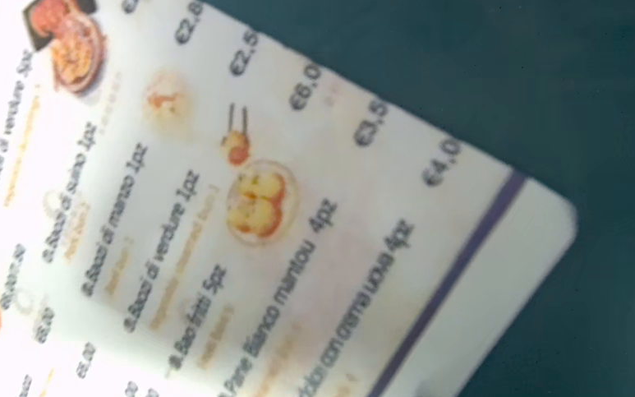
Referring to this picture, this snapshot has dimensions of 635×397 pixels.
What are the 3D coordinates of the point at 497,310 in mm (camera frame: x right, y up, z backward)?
(26, -15, -96)

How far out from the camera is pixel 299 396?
110 millimetres

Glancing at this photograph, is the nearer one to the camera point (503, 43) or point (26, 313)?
point (503, 43)

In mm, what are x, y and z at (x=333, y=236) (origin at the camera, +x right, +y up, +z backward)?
(2, -6, -99)

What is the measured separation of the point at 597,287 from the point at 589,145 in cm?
2.0

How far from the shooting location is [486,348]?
0.099 meters

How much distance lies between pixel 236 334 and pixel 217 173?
30mm

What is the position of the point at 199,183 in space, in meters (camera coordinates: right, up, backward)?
(-0.023, 0.003, -0.102)

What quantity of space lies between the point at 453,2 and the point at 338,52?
1.8 cm

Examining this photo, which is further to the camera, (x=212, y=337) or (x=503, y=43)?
(x=212, y=337)

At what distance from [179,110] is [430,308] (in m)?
0.053

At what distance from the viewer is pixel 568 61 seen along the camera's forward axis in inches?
3.27

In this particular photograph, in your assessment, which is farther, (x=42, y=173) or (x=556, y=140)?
(x=42, y=173)

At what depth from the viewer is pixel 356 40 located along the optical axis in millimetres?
89

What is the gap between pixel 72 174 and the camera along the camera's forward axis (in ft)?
0.356

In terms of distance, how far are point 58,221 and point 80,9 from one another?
43 millimetres

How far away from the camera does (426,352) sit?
101 millimetres

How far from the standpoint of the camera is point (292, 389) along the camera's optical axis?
0.110 metres

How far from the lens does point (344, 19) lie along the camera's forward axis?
0.290ft

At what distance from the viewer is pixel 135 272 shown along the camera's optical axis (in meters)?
0.112

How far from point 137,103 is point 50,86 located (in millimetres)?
21
